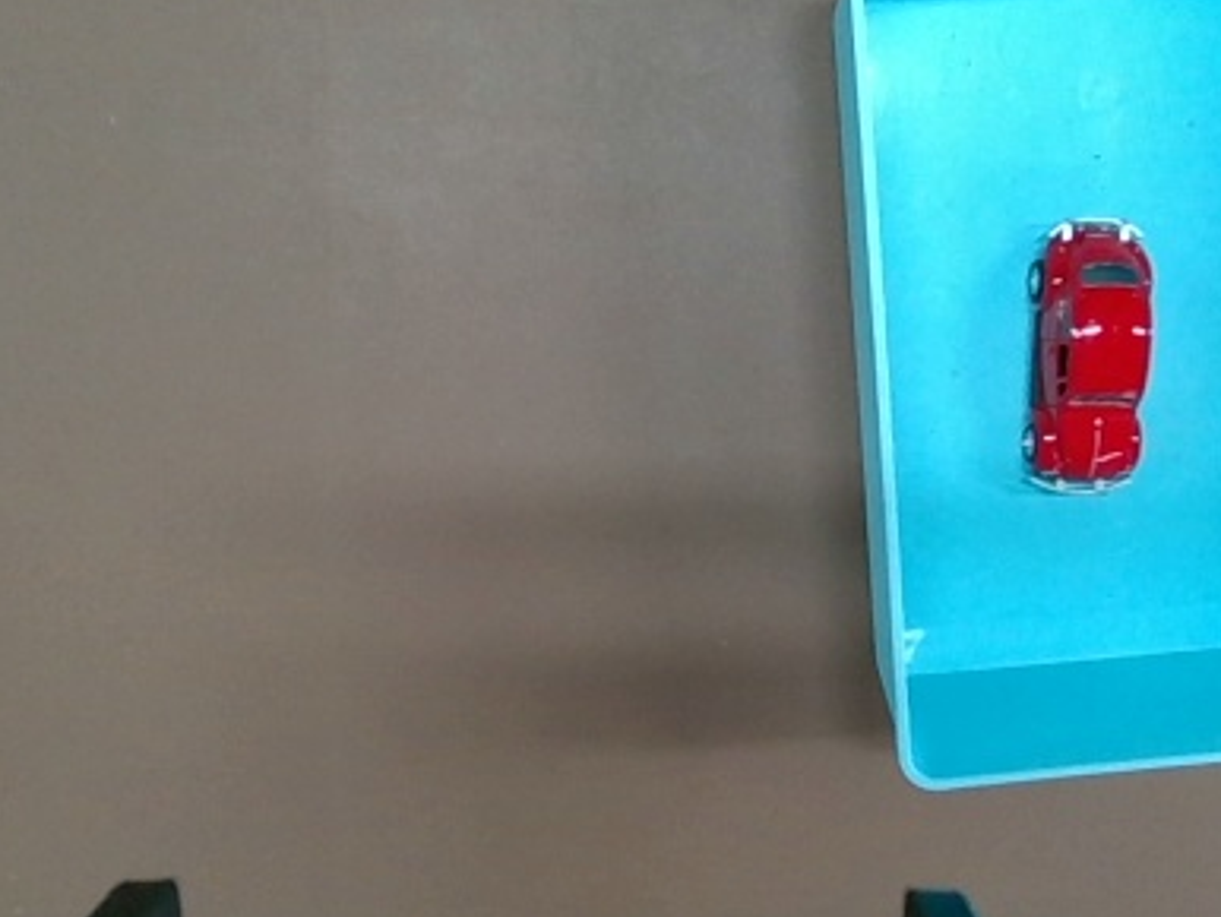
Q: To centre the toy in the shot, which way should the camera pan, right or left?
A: Right
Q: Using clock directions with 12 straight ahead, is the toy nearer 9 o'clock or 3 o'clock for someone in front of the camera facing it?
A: 9 o'clock
